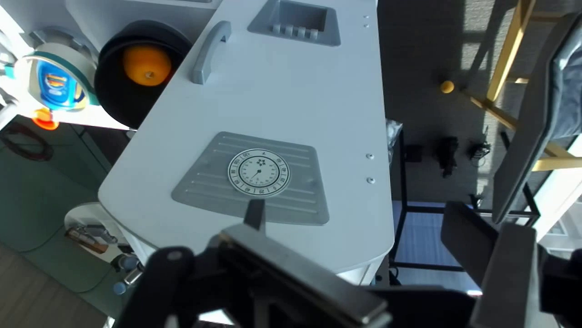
Operator: So which is further, the spot at (95, 46) or the spot at (244, 269)?
Robot: the spot at (95, 46)
Operator: distance camera the spot at (469, 262)
I need it in cm. No need to be exact.
Robot: 14 centimeters
Operator: Is the spot at (256, 80) nearer the camera than the spot at (131, 151), or is it the reverse?
Robot: the spot at (131, 151)
Operator: In this picture, how far from the camera is the spot at (253, 59) in cm? No need to be exact.
Robot: 43 centimeters
Operator: Give me the range from the camera to the spot at (257, 201). I need it in cm. No need to be exact.
Robot: 15 centimeters
Operator: dist the spot at (469, 262) to the spot at (244, 269) in cm? No need to be exact.
Robot: 10 centimeters
Operator: How far apart are the spot at (95, 46) and the spot at (256, 80) in real space, point to point in cm? No need to be exact.
Robot: 39 centimeters
Operator: Between the spot at (253, 59) and the spot at (131, 151), what's the distance in cm? No need to be exact.
Robot: 20 centimeters
